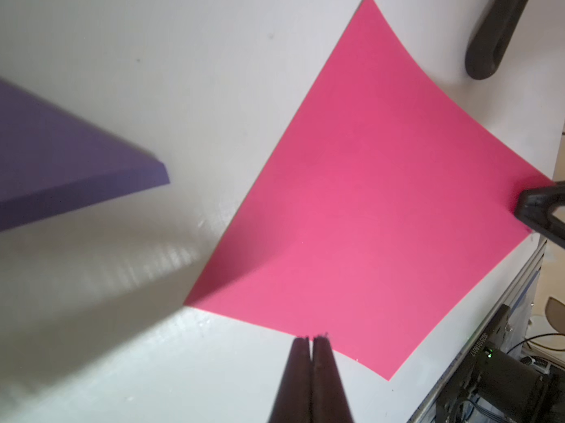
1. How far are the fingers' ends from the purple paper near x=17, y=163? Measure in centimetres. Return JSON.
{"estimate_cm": 9.7}
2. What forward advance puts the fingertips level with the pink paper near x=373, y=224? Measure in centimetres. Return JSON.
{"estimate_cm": 6.7}
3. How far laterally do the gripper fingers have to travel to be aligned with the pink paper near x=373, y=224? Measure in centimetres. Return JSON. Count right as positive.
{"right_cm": 3.5}
